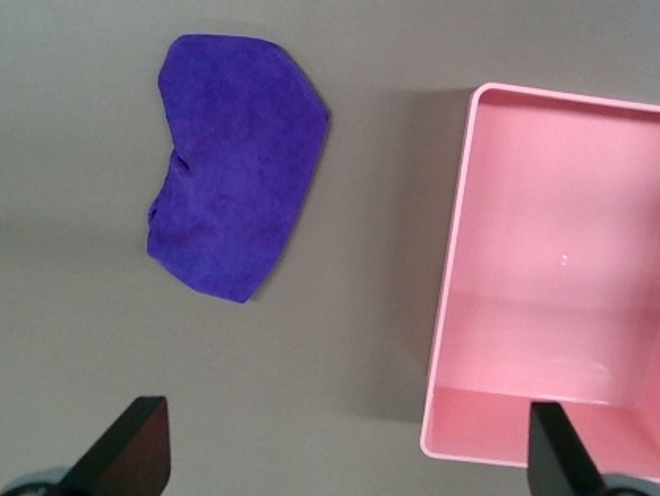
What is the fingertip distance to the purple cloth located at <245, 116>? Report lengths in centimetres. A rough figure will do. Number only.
43

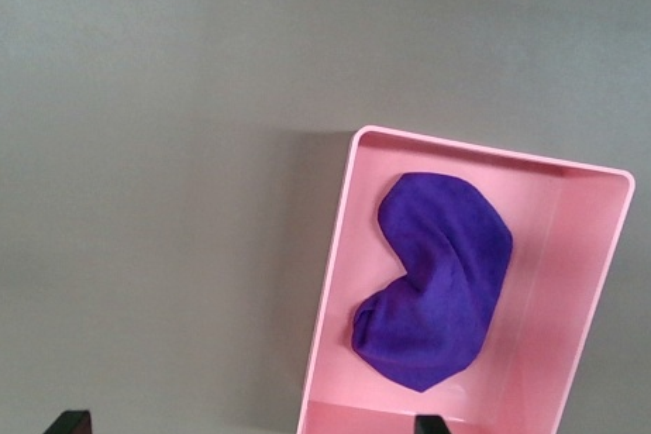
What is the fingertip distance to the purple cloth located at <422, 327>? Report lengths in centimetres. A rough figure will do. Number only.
41

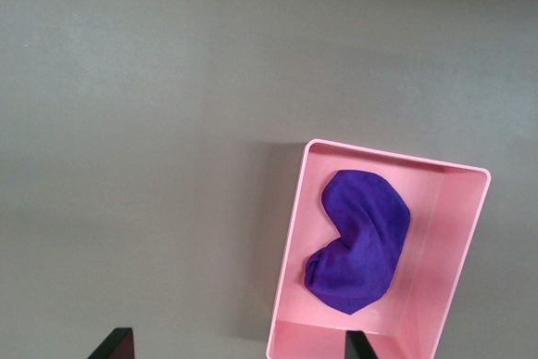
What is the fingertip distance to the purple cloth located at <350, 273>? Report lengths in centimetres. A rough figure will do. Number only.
41

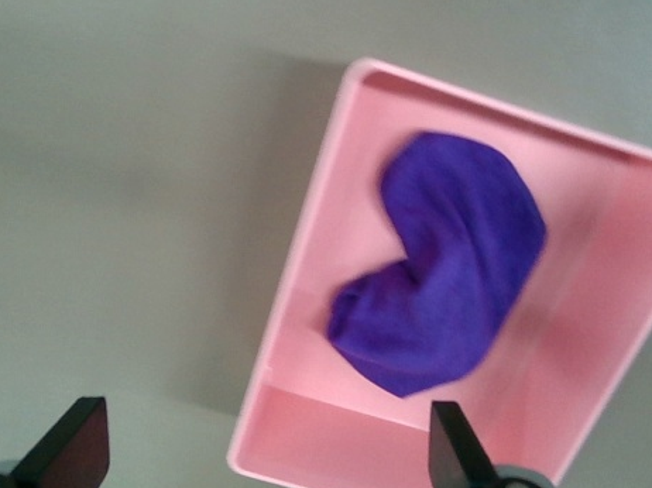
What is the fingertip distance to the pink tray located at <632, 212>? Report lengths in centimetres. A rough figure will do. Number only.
35

